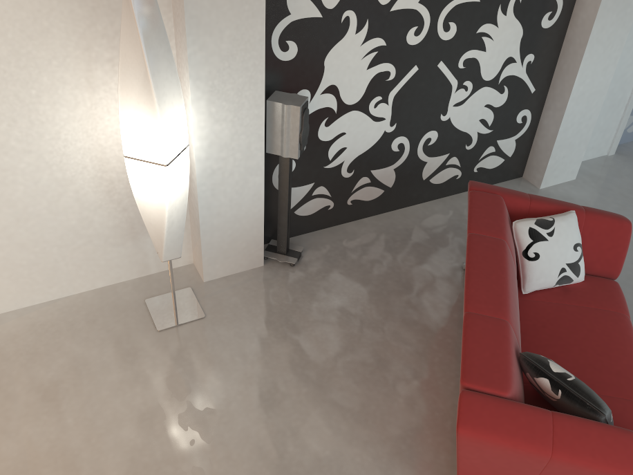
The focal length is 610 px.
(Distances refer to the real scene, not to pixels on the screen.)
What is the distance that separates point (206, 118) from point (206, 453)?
5.39 ft

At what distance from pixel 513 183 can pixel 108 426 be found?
3.53 meters

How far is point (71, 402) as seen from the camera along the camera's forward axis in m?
3.04

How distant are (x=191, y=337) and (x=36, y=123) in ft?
4.46

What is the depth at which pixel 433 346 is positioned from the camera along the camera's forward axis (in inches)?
136

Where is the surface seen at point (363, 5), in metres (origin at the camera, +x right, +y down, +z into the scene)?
(0.27, -1.30, 3.44)

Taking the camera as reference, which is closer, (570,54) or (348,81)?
(348,81)

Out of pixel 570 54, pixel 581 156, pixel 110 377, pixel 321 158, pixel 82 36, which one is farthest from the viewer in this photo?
pixel 581 156

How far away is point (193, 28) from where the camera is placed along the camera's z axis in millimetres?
2860

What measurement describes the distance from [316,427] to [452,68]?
2.45 metres

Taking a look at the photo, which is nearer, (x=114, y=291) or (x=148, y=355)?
(x=148, y=355)

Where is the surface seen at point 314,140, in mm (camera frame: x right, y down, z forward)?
(-10, -607, 3815)

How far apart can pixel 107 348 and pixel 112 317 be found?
0.23 m

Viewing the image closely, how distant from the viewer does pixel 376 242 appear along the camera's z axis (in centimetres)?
421

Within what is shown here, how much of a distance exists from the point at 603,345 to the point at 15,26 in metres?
3.10

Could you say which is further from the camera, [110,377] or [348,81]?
[348,81]

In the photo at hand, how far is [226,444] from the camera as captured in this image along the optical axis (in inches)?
114

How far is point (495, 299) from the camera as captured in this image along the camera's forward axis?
2718mm

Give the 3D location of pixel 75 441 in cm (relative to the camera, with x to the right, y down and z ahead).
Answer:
(-112, 95, 286)

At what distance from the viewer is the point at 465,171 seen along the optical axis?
15.3 ft

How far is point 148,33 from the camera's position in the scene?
255 centimetres

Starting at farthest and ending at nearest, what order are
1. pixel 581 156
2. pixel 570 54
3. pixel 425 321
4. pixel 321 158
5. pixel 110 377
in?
pixel 581 156 → pixel 570 54 → pixel 321 158 → pixel 425 321 → pixel 110 377

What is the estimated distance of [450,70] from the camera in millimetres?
4010
